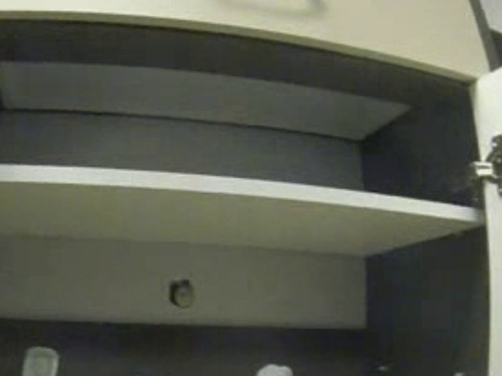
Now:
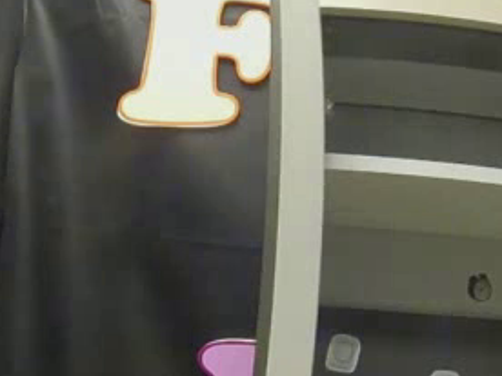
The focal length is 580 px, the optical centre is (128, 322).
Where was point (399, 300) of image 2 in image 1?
[95, 310]
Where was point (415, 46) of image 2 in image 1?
[98, 47]
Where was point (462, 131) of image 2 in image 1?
[165, 135]
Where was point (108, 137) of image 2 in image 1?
out of view
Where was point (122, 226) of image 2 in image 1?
out of view
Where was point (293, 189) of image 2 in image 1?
out of view
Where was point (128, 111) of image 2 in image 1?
out of view
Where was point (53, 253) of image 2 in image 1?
out of view
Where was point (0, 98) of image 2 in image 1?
out of view
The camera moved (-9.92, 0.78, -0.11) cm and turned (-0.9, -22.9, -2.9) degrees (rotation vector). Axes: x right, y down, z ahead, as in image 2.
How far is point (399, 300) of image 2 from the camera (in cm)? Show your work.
In image 1: (95, 310)
Lens distortion: too large to triangulate
Estimated depth ~ 64.9 cm
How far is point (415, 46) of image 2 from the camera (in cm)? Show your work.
In image 1: (98, 47)
Lens distortion: too large to triangulate
Estimated depth ~ 45.4 cm
